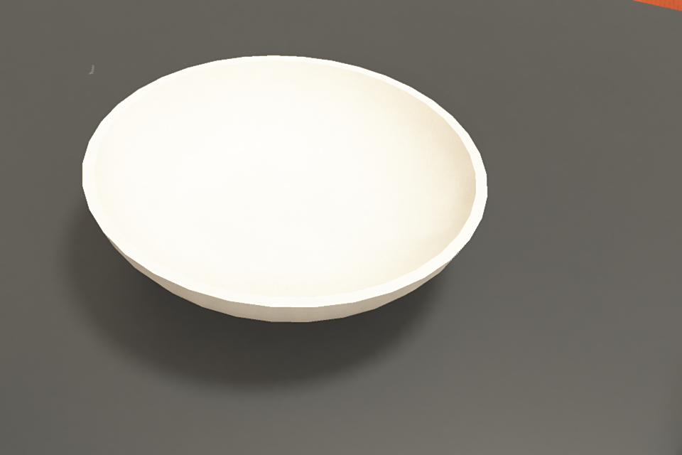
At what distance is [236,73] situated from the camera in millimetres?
249

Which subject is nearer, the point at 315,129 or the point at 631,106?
the point at 315,129

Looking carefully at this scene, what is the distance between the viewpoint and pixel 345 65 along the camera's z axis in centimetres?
25.3

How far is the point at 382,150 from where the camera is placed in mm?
248

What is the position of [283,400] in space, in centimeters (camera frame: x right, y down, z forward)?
(-1.4, 4.2, 18.8)

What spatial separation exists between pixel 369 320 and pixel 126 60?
0.502 feet

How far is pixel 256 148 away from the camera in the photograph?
25.1cm

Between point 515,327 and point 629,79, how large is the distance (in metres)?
0.15

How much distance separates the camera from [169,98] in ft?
0.78

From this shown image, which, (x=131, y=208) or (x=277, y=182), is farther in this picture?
(x=277, y=182)

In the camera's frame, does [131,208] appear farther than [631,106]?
No

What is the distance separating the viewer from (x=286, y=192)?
24.0 centimetres

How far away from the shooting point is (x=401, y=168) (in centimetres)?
24.3

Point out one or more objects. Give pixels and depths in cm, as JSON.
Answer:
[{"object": "bowl", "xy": [284, 187], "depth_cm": 24.1}]

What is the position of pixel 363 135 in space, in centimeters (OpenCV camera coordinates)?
(0.7, -3.0, 25.2)

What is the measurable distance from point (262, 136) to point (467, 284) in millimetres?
83

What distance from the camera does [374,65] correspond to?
0.31 meters

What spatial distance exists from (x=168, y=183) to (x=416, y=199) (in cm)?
7.5
